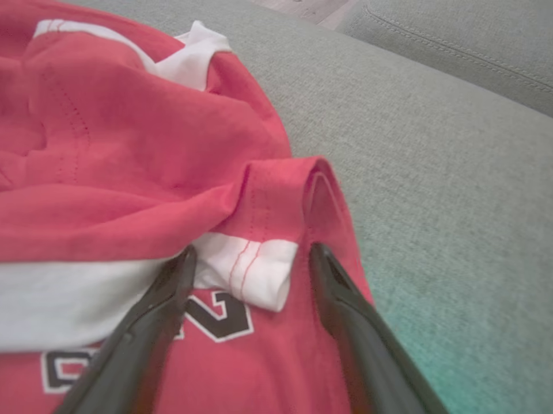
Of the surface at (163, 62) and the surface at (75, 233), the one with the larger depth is the surface at (163, 62).
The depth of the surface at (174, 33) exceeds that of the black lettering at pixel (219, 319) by 0.113 m.
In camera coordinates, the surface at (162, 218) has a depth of 0.083 m.
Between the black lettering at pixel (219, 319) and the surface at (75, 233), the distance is 0.048 m.
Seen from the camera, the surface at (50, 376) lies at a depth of 0.060 m.
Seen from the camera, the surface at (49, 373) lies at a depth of 0.060 m.
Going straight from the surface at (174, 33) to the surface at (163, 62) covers 0.089 m.
